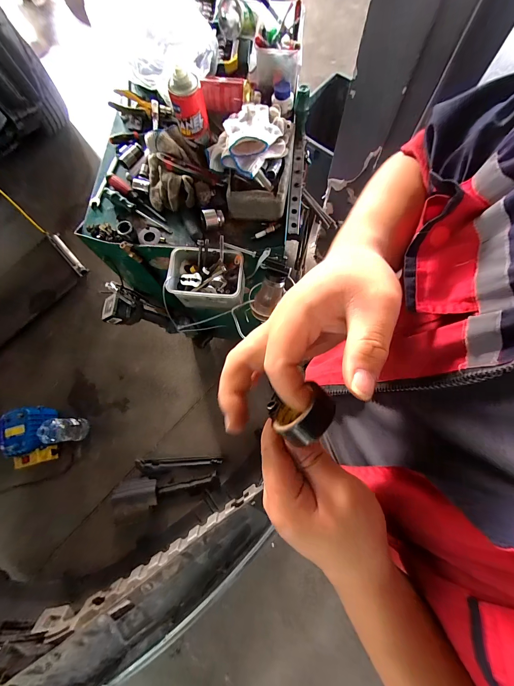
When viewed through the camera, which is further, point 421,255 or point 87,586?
point 87,586

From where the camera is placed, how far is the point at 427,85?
26.96 inches

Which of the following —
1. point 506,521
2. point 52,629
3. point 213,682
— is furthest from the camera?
point 213,682

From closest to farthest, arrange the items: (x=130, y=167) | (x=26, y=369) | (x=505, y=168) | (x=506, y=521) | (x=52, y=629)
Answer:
(x=506, y=521) < (x=505, y=168) < (x=130, y=167) < (x=52, y=629) < (x=26, y=369)

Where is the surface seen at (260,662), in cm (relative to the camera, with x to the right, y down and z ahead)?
(1.6, 135.2, 119.7)

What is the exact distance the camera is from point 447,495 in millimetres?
183

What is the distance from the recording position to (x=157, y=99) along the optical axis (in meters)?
0.719

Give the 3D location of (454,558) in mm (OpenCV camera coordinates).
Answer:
(130, 142, 186)

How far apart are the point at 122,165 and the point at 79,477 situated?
138.7cm

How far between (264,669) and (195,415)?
109.1 cm

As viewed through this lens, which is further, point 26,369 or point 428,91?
point 26,369

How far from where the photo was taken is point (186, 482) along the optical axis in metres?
1.306

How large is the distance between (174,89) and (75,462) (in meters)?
1.538

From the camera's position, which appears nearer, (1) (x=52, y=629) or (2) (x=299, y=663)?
(1) (x=52, y=629)

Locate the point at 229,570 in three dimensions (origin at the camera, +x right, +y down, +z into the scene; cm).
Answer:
(-7.0, 58.5, 72.7)

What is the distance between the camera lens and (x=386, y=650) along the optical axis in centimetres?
19.3

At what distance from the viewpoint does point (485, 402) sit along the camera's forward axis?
0.189 meters

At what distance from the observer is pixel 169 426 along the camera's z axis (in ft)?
4.583

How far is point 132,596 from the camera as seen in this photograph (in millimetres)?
691

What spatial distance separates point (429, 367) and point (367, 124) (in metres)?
0.957

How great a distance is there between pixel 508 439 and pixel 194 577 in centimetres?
84.8

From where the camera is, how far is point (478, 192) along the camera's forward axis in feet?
0.695

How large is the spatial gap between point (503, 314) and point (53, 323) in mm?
2039
